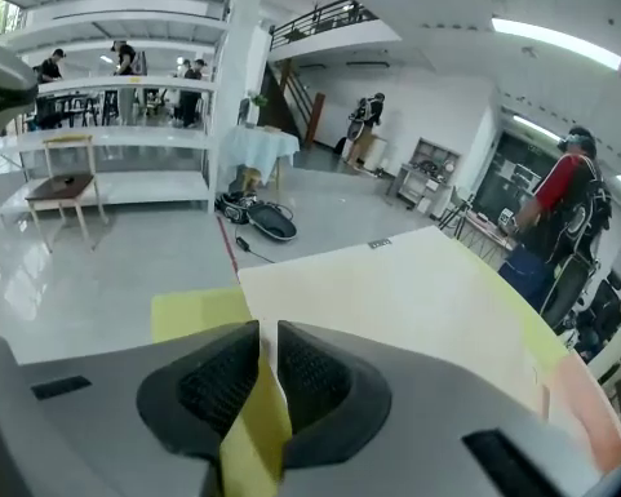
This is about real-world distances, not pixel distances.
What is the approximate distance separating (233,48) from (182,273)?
1.895 meters

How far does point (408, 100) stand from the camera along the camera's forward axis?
11.009 feet

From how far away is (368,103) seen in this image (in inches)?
127.30

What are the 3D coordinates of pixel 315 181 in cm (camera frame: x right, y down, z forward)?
(9.3, -96.1, 270.9)

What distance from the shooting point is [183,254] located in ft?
3.506

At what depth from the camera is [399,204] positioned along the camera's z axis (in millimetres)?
3713

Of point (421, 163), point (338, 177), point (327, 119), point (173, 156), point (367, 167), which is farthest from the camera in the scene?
point (327, 119)

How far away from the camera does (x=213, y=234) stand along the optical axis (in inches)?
52.10

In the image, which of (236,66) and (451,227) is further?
(451,227)

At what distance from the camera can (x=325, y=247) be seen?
66.54 inches

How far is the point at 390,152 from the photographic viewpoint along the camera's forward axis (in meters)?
3.972

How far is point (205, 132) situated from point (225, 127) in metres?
0.195

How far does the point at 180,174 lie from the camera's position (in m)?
1.549

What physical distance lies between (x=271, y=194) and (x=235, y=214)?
0.787 meters

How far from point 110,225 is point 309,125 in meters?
4.426

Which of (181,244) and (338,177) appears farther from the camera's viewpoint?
(338,177)

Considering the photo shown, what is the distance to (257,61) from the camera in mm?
2598

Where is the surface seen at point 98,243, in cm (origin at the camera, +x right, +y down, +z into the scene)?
(-136.2, 0.5, 81.2)

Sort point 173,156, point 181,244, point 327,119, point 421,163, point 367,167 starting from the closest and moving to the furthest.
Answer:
point 181,244
point 173,156
point 421,163
point 367,167
point 327,119

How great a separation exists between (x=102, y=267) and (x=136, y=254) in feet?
0.729

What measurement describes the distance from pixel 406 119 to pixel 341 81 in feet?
7.302

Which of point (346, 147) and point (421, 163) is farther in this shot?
point (346, 147)

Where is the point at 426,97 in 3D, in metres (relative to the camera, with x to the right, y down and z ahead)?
(2.508, -2.922, 3.096)
